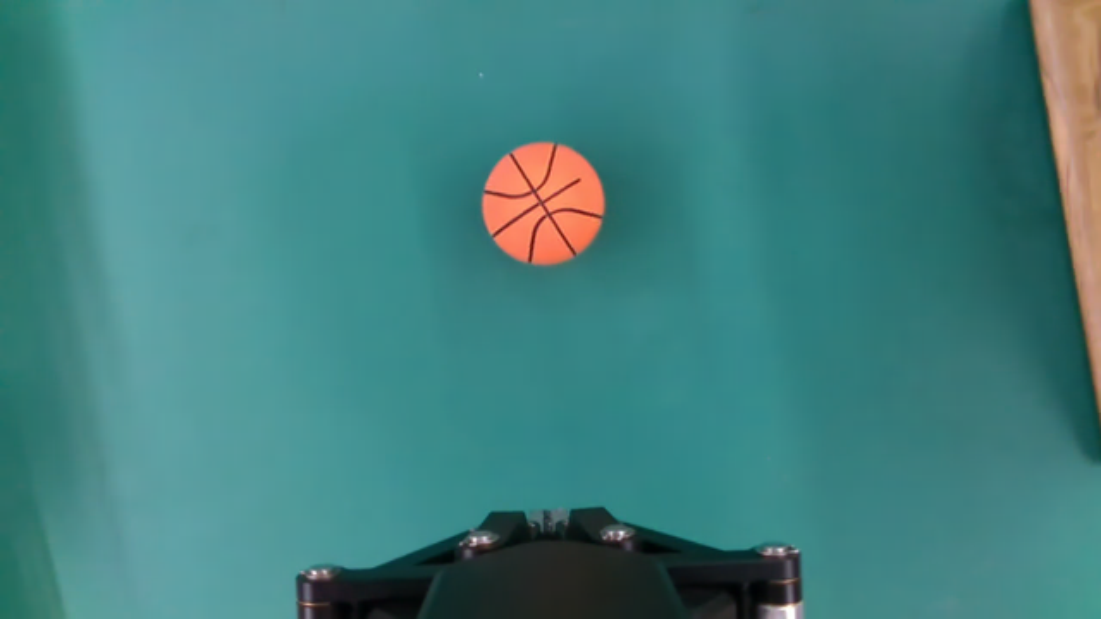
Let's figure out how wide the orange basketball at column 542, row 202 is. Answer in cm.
5.8 cm.
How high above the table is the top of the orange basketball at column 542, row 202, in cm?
5.5 cm.
